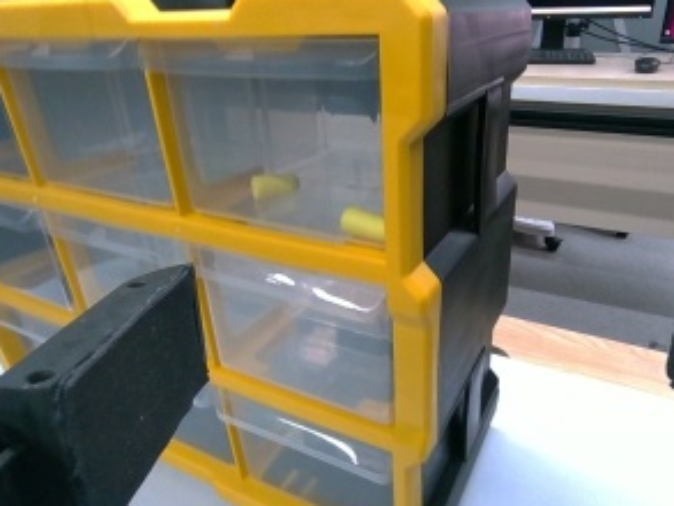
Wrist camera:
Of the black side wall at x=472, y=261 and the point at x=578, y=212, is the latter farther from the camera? yes
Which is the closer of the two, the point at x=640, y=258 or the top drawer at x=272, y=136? top drawer at x=272, y=136
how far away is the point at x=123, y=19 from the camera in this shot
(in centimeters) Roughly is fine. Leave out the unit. 21
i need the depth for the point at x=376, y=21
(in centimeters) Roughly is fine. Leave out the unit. 15
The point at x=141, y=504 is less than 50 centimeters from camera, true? yes
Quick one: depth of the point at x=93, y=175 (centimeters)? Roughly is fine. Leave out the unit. 29
